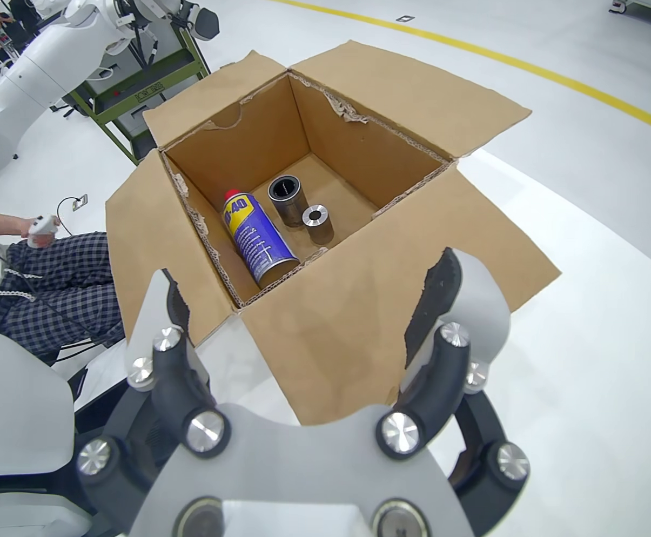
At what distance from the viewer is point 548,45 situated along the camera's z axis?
4.945 ft

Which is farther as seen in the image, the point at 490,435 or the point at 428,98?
the point at 428,98

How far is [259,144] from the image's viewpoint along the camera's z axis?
0.42 meters

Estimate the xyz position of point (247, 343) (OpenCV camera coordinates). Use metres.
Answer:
(-0.114, 0.107, 0.367)

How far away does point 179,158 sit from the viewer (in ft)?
1.20

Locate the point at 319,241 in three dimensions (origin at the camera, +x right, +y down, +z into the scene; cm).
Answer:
(-1.4, -4.0, 39.1)

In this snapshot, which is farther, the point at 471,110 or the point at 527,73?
the point at 527,73

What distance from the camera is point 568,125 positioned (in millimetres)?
1199

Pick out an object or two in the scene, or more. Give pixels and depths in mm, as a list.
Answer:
- spray can [260,239]: 347 mm

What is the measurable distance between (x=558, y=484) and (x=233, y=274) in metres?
0.38

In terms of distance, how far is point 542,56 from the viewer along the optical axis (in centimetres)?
146.3

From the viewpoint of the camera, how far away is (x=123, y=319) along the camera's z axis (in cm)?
25.1

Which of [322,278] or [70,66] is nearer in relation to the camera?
[322,278]

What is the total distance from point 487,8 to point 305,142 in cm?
267.0

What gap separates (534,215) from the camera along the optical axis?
35.8 cm

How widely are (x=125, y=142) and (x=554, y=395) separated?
2.21m

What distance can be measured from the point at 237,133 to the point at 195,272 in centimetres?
26.7

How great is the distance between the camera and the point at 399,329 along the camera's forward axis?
0.638ft
